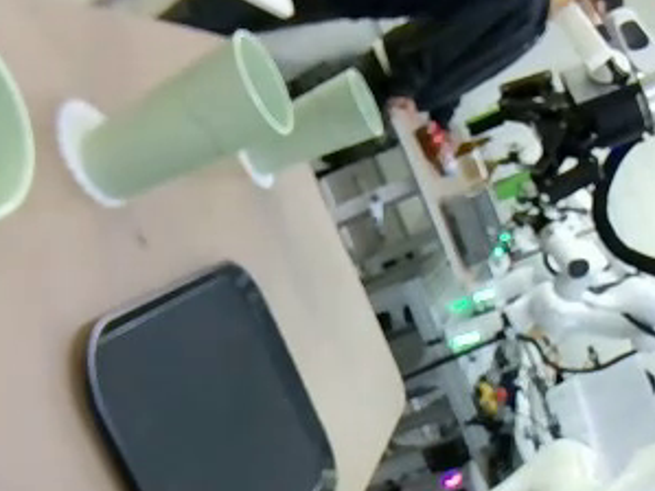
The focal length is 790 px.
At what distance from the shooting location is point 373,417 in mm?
1018

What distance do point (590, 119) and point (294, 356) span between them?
405 millimetres

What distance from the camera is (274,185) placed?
1065 mm

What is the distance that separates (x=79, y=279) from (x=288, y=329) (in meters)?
0.332

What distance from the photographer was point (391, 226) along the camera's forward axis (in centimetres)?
275.5

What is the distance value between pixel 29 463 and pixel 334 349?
1.845 ft

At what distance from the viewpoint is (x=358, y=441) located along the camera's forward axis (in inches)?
36.43

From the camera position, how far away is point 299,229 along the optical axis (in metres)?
1.074

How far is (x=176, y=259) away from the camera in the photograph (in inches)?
28.80

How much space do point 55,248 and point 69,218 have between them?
4.1 cm

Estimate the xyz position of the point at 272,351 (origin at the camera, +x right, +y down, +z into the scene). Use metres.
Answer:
(-0.058, 0.109, 0.817)

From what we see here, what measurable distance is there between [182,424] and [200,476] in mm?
44

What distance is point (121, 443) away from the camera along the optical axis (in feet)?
1.725

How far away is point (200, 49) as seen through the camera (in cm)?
107.5

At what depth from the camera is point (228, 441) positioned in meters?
0.666

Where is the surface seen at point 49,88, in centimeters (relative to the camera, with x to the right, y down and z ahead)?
(-23.8, -13.8, 64.7)

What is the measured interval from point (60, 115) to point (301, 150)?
35.3 centimetres

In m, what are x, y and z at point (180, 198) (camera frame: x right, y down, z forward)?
(-0.148, -0.049, 0.791)
